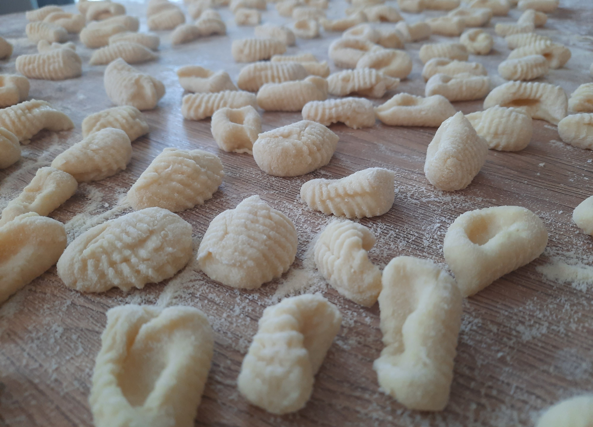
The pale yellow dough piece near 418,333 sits 4.2in from the camera.
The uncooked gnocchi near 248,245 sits 4.9in from the camera.
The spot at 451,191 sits 6.1in from the camera.
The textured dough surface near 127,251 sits 4.9in from the camera.
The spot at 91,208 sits 6.1in from the camera.
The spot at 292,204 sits 6.0in from the camera.
